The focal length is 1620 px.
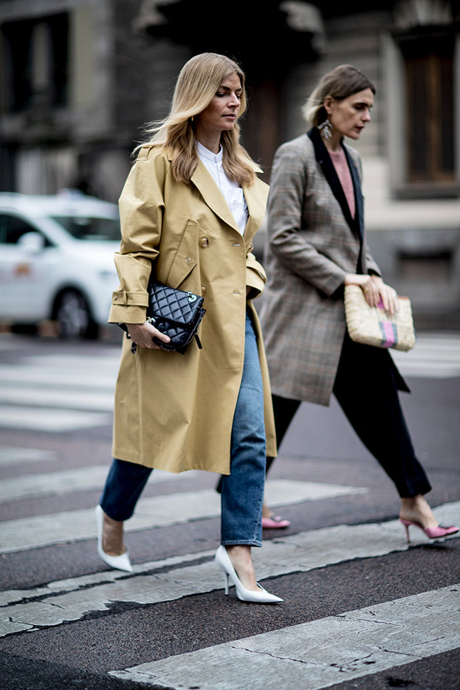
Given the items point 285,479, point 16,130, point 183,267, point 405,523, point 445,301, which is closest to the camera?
point 183,267

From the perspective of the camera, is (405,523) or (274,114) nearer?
(405,523)

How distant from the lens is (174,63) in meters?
32.0

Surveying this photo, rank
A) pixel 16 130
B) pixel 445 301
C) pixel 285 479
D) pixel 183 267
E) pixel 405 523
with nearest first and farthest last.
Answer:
pixel 183 267, pixel 405 523, pixel 285 479, pixel 445 301, pixel 16 130

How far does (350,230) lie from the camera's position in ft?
22.0

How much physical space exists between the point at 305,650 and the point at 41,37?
120 ft

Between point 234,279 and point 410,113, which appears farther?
point 410,113

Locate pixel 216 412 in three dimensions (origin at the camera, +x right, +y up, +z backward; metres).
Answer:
(-0.05, -0.23, -5.53)

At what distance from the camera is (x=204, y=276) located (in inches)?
217

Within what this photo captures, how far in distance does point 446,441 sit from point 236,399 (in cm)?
498

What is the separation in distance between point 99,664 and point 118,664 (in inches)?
2.2

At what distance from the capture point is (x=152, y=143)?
5.61 metres

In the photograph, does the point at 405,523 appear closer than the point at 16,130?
Yes

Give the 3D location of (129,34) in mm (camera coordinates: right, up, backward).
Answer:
(-2357, 7256, -38030)

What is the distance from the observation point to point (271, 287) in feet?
22.7

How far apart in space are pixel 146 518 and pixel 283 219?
1.75 meters

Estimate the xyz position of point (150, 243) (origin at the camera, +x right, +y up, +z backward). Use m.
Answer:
(-0.27, 0.34, -5.47)

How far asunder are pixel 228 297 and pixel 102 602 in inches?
44.0

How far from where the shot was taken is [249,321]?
18.9 ft

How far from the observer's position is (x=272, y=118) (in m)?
30.2

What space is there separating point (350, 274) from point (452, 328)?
53.7 ft

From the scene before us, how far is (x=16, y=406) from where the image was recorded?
13.5 metres

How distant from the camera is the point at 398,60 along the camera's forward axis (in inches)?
1068
